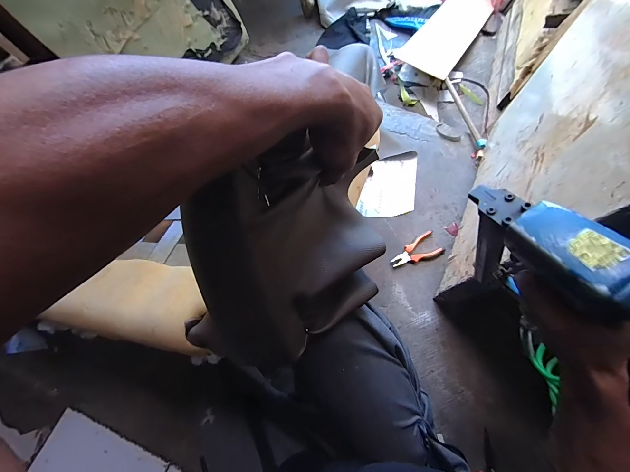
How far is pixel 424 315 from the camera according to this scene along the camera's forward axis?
770 millimetres

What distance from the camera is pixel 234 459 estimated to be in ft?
1.639

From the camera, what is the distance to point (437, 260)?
0.815 metres

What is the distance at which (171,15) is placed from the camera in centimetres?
84.1

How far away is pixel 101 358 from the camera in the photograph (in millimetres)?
713

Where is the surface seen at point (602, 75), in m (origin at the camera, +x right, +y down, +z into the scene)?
(0.426, -0.238, 0.420)

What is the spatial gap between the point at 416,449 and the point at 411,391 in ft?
0.231

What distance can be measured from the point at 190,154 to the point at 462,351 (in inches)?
32.39

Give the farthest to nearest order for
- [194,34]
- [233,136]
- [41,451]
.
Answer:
[194,34] → [41,451] → [233,136]

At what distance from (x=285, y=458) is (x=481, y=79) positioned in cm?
145.8

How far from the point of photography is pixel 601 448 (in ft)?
0.847

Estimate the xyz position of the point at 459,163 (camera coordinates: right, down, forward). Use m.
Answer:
(0.468, -0.237, 0.919)

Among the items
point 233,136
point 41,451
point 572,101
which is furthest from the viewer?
point 41,451

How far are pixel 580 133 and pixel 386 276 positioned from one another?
0.506m

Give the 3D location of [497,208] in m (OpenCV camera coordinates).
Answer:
(0.163, -0.025, 0.253)

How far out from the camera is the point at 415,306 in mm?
778

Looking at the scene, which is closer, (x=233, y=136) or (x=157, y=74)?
(x=157, y=74)

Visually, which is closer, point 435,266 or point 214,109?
point 214,109

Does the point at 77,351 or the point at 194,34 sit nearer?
the point at 77,351

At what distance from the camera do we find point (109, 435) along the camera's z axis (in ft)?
2.211

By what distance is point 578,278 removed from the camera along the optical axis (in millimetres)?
194

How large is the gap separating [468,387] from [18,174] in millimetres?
874

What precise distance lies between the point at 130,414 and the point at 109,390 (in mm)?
82
